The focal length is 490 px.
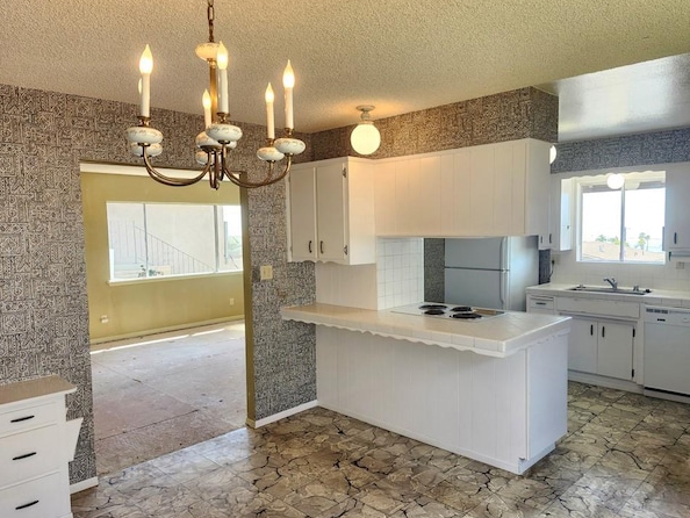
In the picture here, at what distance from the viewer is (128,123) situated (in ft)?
10.6

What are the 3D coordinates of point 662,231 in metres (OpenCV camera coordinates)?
(3.22, -0.28, 4.92)

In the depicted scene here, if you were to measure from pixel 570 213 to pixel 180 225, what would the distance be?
6.09m

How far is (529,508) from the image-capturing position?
8.84ft

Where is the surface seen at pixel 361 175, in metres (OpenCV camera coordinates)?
(0.13, -0.64, 3.73)

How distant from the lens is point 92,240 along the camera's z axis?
715cm

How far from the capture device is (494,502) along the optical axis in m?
2.76

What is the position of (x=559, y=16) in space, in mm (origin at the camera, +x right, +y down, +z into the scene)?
(860, -972, 1952)

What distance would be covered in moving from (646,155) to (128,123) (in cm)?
476

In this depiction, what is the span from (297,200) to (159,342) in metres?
4.35

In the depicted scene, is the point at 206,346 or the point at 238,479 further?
the point at 206,346

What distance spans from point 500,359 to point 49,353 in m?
2.78

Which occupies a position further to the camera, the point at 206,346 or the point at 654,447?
the point at 206,346

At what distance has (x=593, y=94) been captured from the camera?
11.2 ft

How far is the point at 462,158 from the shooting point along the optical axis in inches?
128

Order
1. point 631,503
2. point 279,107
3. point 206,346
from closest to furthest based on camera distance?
point 631,503 < point 279,107 < point 206,346

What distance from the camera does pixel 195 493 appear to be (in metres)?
2.99

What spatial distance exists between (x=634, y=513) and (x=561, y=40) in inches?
97.9

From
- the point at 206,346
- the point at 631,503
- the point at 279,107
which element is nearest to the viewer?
the point at 631,503

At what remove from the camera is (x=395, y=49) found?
7.49 ft

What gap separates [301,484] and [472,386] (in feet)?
4.20

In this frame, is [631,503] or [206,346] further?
[206,346]

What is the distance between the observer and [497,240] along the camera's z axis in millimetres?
4978
